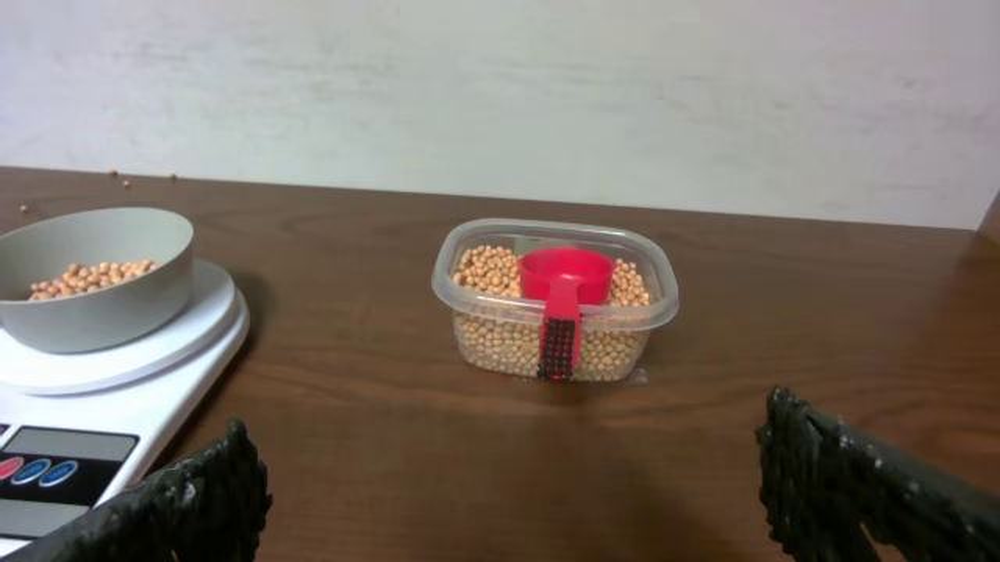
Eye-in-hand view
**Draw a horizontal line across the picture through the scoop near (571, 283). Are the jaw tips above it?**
No.

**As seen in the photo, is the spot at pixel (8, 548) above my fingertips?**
No.

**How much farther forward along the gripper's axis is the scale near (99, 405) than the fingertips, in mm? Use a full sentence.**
Measured along the approach axis, the fingertips are short of the scale near (99, 405) by 155 mm.

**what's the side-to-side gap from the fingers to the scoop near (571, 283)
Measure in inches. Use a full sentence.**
Lining my fingers up with the scoop near (571, 283) takes a sideways move of 2 in right.

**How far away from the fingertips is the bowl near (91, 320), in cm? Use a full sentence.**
From the end effector fingertips to the bowl near (91, 320) it is 29 cm.

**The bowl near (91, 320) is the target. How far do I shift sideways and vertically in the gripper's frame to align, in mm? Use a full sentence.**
The sideways and vertical offset from the gripper's axis to the bowl near (91, 320) is 225 mm left and 66 mm down.

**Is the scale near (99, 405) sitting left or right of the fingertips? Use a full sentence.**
In this image, the scale near (99, 405) sits on the gripper's left.

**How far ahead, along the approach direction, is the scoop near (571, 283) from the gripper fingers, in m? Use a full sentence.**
Along the gripper's pointing direction, the scoop near (571, 283) lies ahead of the fingertips by 0.22 m.

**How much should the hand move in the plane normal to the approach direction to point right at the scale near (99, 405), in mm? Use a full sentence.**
In the end effector's frame, pointing the fingers straight at the scale near (99, 405) calls for a shift of 225 mm left and 112 mm down.

